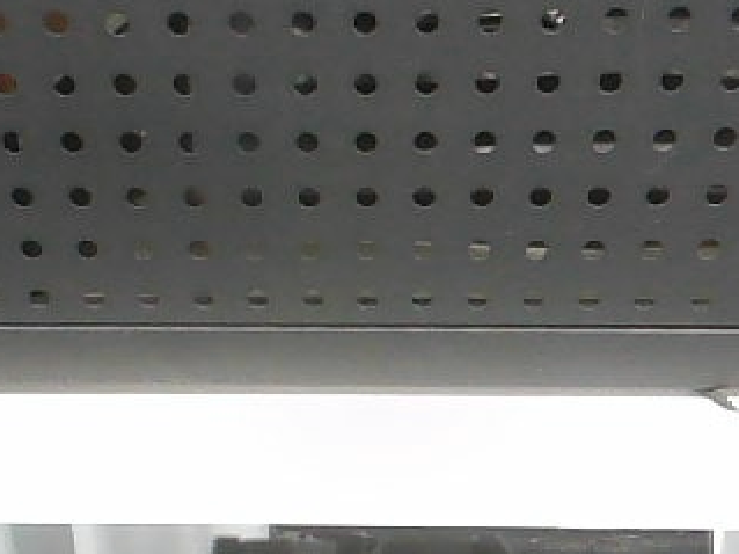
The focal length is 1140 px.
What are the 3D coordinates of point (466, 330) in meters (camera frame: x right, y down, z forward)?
(0.029, 0.016, 0.339)

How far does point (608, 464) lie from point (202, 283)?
127mm

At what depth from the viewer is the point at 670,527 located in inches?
12.75

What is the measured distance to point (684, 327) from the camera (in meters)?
0.336

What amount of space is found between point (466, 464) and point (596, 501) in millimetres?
38

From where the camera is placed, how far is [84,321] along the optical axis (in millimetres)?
342

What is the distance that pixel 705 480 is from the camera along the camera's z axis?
1.057ft

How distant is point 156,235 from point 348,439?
0.266 ft

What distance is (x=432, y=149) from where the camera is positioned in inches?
12.40

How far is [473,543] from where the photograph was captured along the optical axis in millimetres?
107

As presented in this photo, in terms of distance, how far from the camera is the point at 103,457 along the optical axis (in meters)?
0.331

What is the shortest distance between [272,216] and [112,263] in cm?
5.0

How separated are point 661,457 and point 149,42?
7.15 inches

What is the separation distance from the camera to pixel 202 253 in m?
0.335

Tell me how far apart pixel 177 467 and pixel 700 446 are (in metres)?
0.149

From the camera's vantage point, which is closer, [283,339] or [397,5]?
[397,5]

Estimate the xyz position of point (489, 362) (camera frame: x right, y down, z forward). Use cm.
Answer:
(3.6, 2.6, 34.3)

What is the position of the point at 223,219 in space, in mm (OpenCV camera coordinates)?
(-42, -16, 326)

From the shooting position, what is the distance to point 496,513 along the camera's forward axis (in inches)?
12.68

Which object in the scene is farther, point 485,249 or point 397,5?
point 485,249
